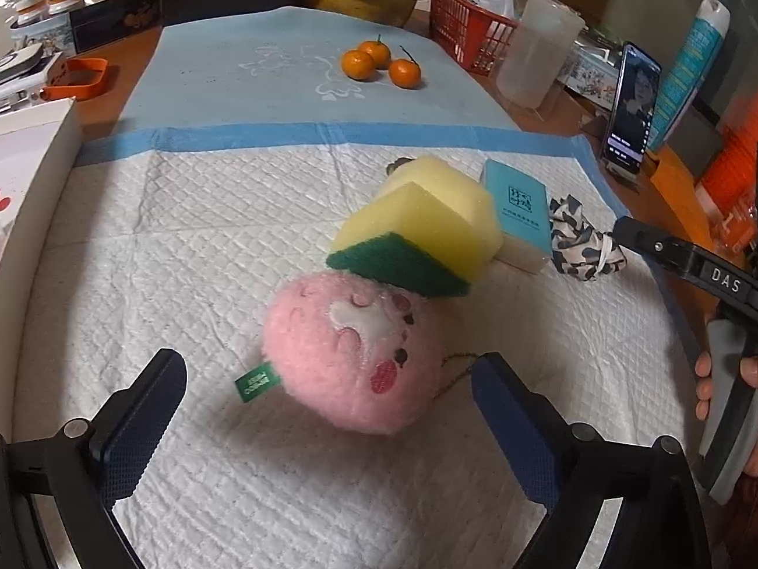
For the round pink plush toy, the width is seven centimetres.
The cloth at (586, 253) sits nineteen centimetres from the camera.
